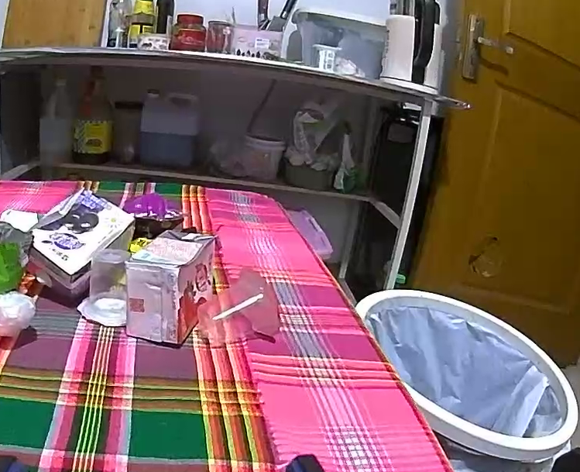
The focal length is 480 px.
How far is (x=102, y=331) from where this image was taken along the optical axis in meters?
0.279

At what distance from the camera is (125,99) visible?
130.2 cm

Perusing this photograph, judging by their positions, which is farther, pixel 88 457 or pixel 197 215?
pixel 197 215

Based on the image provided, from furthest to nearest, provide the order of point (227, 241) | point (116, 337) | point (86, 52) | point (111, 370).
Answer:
1. point (86, 52)
2. point (227, 241)
3. point (116, 337)
4. point (111, 370)

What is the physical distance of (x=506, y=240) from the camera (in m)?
1.350

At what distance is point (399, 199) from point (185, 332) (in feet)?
3.688

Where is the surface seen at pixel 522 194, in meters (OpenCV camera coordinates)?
(0.704, -0.153, 1.311)

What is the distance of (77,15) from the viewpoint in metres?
1.220

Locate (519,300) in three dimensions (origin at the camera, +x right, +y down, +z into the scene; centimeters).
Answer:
(76.1, 16.3, 142.1)

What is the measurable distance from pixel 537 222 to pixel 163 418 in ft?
4.648

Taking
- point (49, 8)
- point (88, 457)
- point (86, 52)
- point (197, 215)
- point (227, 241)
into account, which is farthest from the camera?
point (49, 8)

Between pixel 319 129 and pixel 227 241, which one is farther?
pixel 319 129

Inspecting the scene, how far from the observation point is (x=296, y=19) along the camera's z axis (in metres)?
1.267

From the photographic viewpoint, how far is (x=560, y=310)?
1.462 metres

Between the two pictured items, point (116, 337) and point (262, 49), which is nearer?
point (116, 337)

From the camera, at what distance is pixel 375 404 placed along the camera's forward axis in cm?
26.6

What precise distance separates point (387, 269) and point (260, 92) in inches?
25.66

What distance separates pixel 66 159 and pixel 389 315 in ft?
3.621

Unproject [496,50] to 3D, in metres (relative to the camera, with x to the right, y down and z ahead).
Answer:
(0.595, -0.525, 1.166)

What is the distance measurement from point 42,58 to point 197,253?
35.40 inches

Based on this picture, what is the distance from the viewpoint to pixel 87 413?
20.5 cm

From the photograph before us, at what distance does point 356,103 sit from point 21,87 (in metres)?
0.977

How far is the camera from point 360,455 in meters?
0.222
